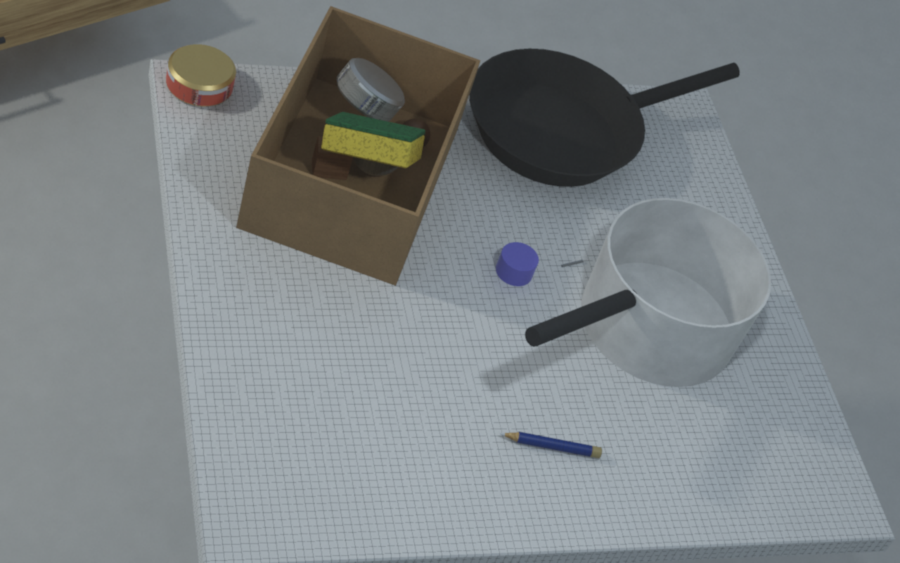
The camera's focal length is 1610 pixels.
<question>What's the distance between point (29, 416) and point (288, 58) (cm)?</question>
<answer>Just about 98cm.</answer>
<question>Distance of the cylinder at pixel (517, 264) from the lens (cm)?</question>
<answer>192cm.</answer>
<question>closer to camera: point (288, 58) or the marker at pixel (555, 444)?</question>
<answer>Pretty sure it's the marker at pixel (555, 444).</answer>
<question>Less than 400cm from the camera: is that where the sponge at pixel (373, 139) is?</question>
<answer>yes</answer>
